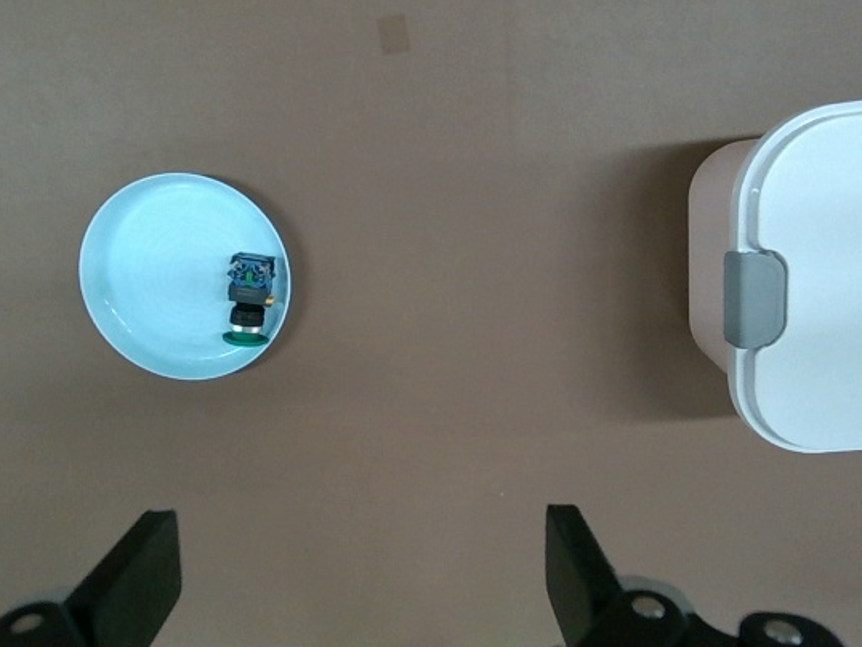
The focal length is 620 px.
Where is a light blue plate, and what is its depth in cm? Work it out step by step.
Position in the image: (164, 237)
Endpoints: (80, 276), (289, 276)
Span in the image = 289 - 80 = 209 px
Actual span ≈ 18.3 cm
Depth = focal length * actual span / span in the image = 620 * 18.3 / 209 = 54.3 cm
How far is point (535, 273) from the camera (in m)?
0.554
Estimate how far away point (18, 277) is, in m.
0.557
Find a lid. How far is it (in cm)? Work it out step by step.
Position in the image: (819, 321)
Endpoints: (819, 109), (819, 450)
Span in the image = 450 - 109 = 341 px
Actual span ≈ 22.6 cm
Depth = focal length * actual span / span in the image = 620 * 22.6 / 341 = 41.1 cm
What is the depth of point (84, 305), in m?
0.563
